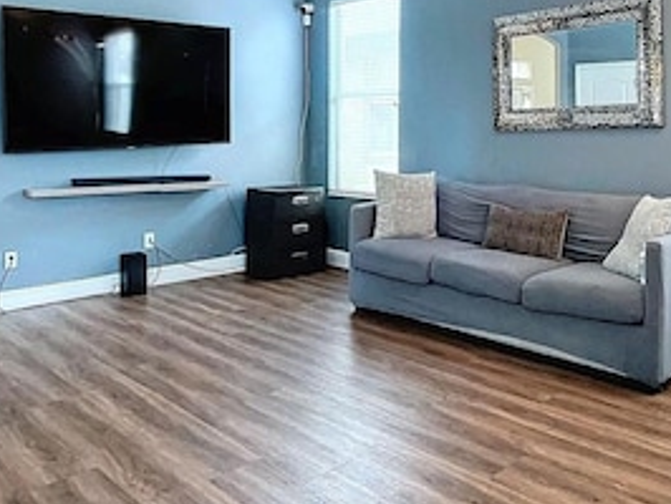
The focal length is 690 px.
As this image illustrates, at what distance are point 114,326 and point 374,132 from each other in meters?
2.48

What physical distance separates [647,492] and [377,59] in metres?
4.04

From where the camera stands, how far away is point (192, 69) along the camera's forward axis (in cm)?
525

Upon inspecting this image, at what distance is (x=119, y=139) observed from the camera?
198 inches

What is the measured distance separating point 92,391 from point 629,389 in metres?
2.50

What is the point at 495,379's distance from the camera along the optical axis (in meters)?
3.47

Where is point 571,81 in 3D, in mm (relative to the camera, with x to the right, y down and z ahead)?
(1528, -1099, 4153)

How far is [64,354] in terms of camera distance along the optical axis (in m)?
4.02

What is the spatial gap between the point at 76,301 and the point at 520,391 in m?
3.23

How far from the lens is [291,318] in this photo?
4598mm

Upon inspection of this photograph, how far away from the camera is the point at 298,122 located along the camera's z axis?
623 centimetres

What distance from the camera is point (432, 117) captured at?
5.09 meters

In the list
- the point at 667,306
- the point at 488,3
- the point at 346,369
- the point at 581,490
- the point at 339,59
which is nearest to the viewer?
the point at 581,490

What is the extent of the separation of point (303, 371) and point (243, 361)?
1.19 feet

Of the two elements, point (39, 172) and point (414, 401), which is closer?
point (414, 401)

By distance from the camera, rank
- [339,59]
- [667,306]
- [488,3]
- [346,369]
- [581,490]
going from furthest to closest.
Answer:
[339,59] → [488,3] → [346,369] → [667,306] → [581,490]

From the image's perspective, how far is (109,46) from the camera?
485 cm

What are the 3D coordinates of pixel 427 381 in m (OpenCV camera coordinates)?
(0.47, 0.59, 3.47)

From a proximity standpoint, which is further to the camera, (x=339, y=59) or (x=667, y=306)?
(x=339, y=59)

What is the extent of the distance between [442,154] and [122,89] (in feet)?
7.79

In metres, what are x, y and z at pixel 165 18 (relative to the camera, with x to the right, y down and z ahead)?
(-1.30, -1.83, 5.23)

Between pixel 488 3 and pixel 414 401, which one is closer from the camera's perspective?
pixel 414 401

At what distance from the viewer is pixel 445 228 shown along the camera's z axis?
469 cm
